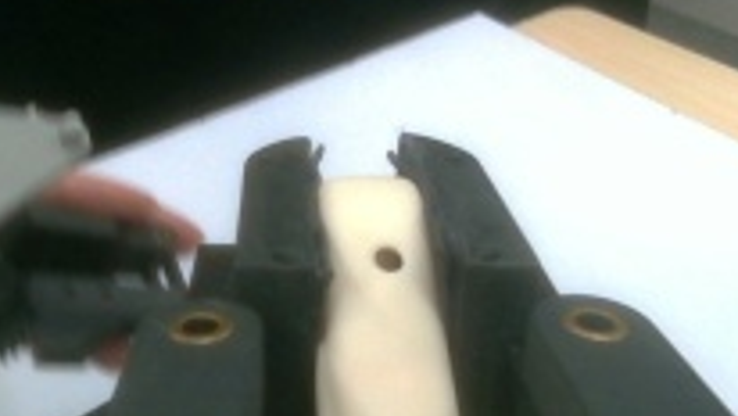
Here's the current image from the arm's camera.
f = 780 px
Query: The surface at 657,102 and the surface at 499,396: which of them is farther from the lens?
Result: the surface at 657,102
Query: What distance separates the surface at 130,163 from the surface at 499,396?
Result: 0.474 metres
Query: How far is the surface at 130,163 from where the picture was taken?
Result: 0.518 metres
Query: what depth is the surface at 62,234 at
Result: 0.211 metres
